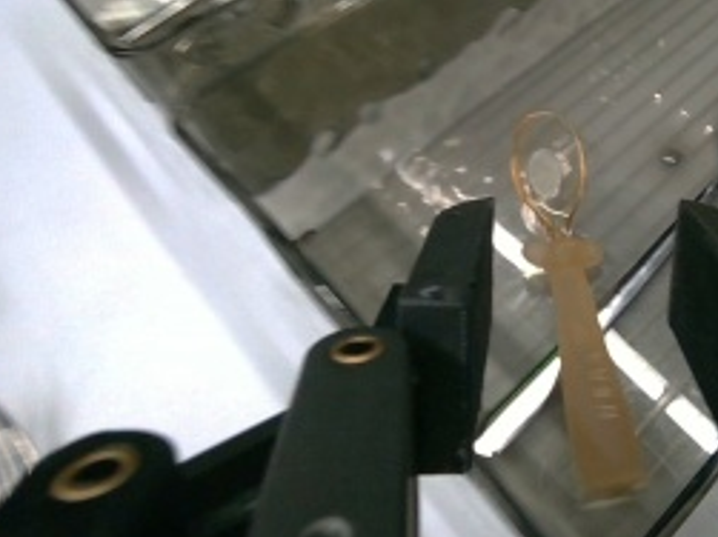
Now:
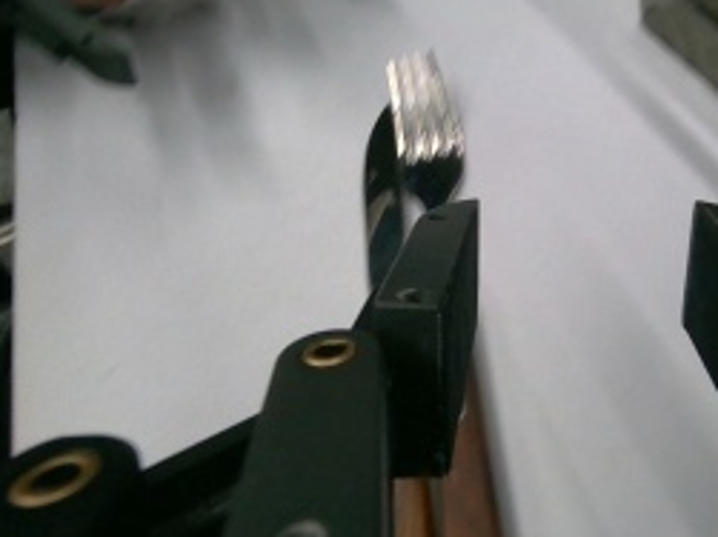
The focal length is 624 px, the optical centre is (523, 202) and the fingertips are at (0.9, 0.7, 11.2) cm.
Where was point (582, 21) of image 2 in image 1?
[221, 258]
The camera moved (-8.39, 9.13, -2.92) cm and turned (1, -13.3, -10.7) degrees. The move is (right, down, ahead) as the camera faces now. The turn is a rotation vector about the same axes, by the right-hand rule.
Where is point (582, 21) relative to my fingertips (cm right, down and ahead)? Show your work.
In image 1: (221, 258)
Lens distortion: small
Without the rotation = (221, 258) rotated by (-1, 13.3, 10.7) degrees = (378, 224)
Parallax in x = 378 − 582 = -204 px
Pixels from centre = 378 − 523 = -145 px
Depth = (focal length × move right − pixels from centre × move ahead) ÷ parallax = (624 × (-8.39) − (-145) × (-2.92)) ÷ (-204) = (-5235.36 − 423.4) ÷ (-204) = -5658.76 ÷ (-204) = 27.7 cm
Right of the camera = (x − centre x) × depth ÷ focal length = (582 − 523) × 27.7 ÷ 624 = 2.6 cm
Down from the camera = (y − centre y) × depth ÷ focal length = (21 − 202) × 27.7 ÷ 624 = -8.0 cm
Offset = (right, down, depth) − fingertips = (2.6, -8.0, 27.7) − (0.9, 0.7, 11.2) = (1.7, -8.7, 16.5) cm
Between the fingers? no
